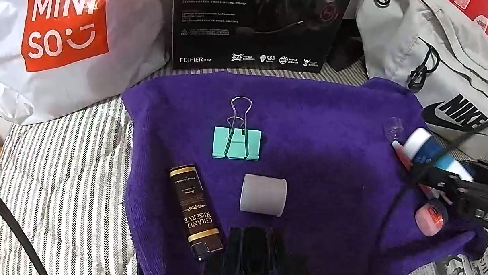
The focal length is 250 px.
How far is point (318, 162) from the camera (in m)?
0.234
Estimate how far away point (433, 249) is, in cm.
19.7
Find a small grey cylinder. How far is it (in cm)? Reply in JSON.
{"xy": [263, 195], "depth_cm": 17.6}
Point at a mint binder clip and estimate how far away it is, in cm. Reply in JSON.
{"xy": [237, 142], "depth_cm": 21.3}
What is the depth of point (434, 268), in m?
0.195
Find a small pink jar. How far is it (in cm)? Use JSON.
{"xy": [431, 216], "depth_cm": 20.2}
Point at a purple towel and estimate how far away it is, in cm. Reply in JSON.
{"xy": [317, 150], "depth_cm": 24.2}
